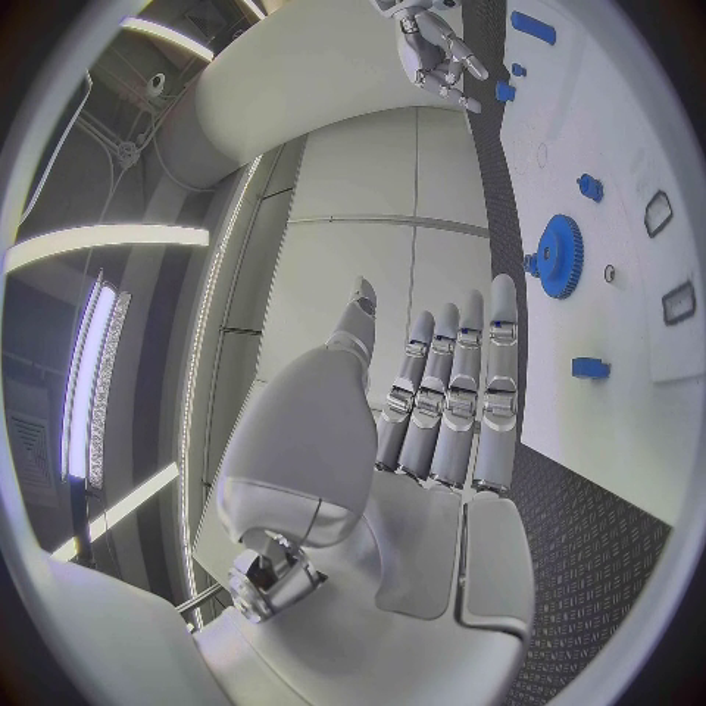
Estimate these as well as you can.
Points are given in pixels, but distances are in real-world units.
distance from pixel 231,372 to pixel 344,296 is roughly 118 cm
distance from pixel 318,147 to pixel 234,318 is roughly 125 cm
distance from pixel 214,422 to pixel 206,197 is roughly 186 cm
